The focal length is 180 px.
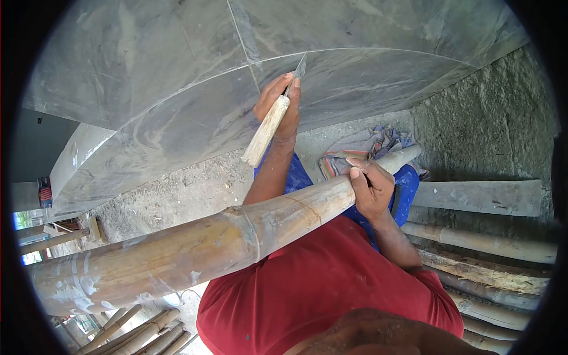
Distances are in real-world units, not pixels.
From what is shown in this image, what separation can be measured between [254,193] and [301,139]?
556 millimetres

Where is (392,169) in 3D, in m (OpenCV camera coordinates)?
(0.277, -0.024, 0.434)

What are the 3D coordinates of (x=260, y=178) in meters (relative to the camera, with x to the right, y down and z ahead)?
(-0.061, 0.001, 0.377)

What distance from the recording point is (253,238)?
6.34 inches

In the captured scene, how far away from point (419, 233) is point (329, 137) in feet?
2.00

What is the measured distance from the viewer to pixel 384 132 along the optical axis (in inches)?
32.08

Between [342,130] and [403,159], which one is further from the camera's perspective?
[342,130]

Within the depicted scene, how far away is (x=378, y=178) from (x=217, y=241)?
0.24 metres

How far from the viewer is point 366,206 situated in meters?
0.28

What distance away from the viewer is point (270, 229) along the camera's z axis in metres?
0.18

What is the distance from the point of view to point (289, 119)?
0.997 feet

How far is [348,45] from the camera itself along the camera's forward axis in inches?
9.43

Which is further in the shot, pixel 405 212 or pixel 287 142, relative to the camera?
pixel 405 212

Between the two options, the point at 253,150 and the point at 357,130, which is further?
the point at 357,130

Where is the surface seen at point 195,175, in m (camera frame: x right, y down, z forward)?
(-0.509, -0.012, 0.887)

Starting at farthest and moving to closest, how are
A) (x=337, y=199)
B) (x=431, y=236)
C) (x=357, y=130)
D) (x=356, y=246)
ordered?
(x=357, y=130) → (x=431, y=236) → (x=356, y=246) → (x=337, y=199)

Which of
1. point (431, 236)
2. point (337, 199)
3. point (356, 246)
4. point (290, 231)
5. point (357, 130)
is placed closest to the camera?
point (290, 231)

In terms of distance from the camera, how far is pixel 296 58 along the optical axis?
0.26 metres

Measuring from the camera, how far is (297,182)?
0.63m

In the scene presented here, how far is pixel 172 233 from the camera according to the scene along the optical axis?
0.13m

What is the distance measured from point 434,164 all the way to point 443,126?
23.5 centimetres

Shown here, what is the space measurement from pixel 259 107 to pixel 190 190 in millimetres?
797

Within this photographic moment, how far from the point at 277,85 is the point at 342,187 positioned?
0.19m
